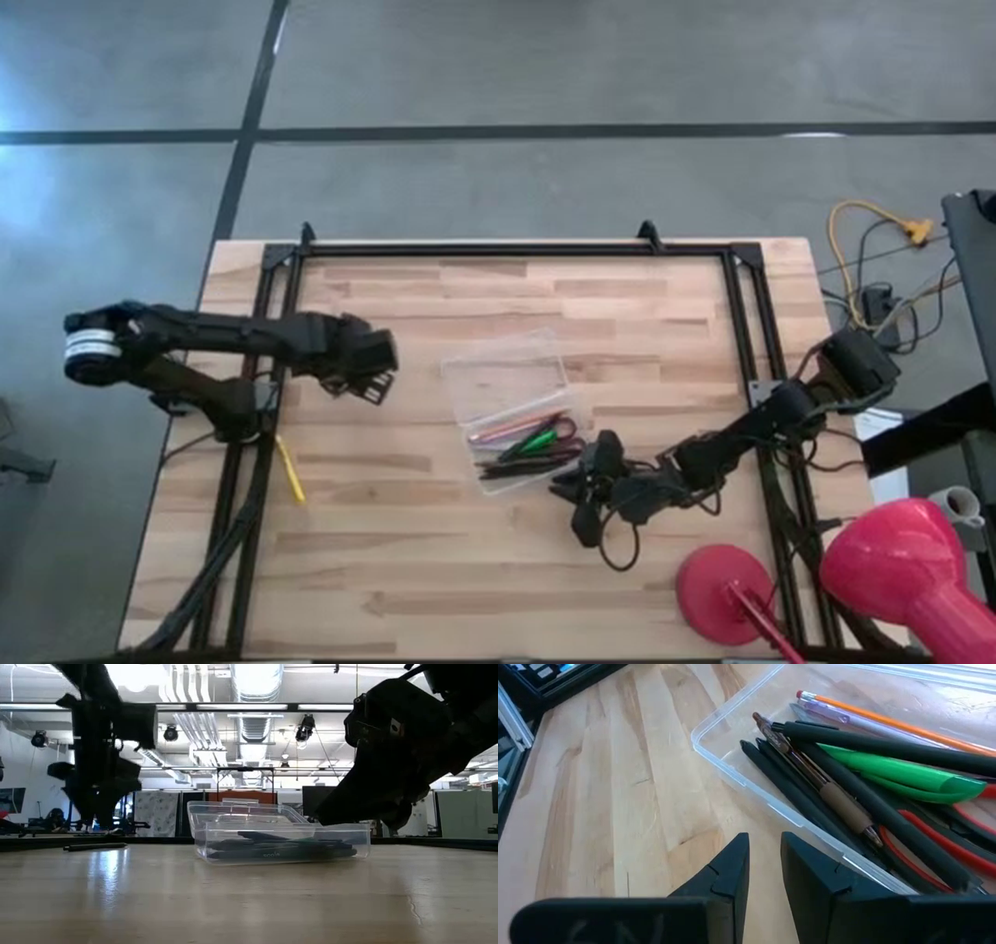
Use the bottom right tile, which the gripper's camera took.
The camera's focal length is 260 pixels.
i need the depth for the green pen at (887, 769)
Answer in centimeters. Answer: Its depth is about 13.6 cm.
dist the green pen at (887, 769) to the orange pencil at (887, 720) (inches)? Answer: The distance is about 2.2 in.
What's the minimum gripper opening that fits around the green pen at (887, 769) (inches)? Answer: Just about 0.7 in.
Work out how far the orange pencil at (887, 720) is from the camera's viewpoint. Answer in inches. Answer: Roughly 6.8 in from the viewpoint.
